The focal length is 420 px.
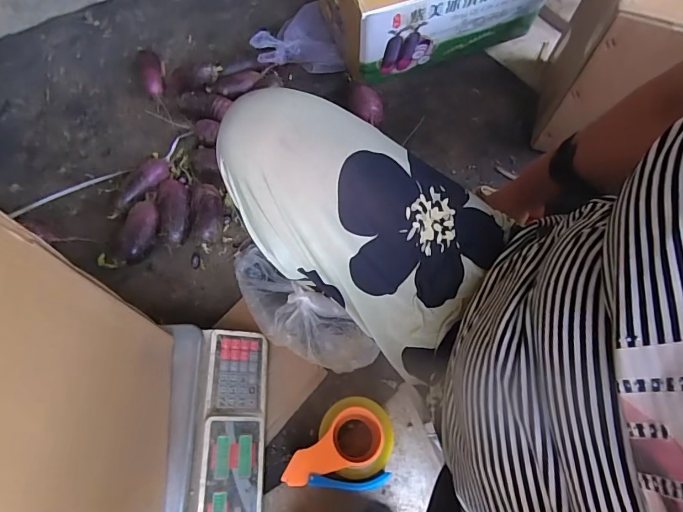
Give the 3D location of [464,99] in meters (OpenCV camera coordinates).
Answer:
(0.294, -0.375, 0.990)

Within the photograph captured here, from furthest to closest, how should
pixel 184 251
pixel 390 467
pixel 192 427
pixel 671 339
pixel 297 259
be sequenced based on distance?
1. pixel 184 251
2. pixel 390 467
3. pixel 192 427
4. pixel 297 259
5. pixel 671 339

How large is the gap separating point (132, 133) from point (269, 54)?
1.174ft

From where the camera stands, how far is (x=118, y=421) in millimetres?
459

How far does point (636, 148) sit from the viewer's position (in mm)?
393

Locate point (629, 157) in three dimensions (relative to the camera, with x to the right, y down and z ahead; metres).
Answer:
(0.279, -0.096, 0.403)

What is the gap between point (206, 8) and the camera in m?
1.070

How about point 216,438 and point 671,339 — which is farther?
point 216,438

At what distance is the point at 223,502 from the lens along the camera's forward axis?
59.3 cm

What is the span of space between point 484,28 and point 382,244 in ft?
2.596

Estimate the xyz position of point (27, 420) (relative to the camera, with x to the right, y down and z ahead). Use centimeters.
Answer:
(-24.3, 12.6, 32.9)

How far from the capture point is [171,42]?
40.89 inches

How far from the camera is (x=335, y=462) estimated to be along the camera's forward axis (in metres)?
0.622

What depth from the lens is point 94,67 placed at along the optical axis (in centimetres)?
99.0

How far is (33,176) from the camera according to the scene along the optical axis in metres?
0.880

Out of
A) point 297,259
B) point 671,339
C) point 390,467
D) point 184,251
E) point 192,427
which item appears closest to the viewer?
point 671,339

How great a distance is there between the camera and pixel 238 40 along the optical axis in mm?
1057

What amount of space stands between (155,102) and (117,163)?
0.560 ft

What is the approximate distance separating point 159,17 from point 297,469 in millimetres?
1095

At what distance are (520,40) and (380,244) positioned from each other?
94.1 centimetres

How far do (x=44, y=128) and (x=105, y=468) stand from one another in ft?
2.652

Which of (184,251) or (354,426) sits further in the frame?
(184,251)

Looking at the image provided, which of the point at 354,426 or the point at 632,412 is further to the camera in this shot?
the point at 354,426
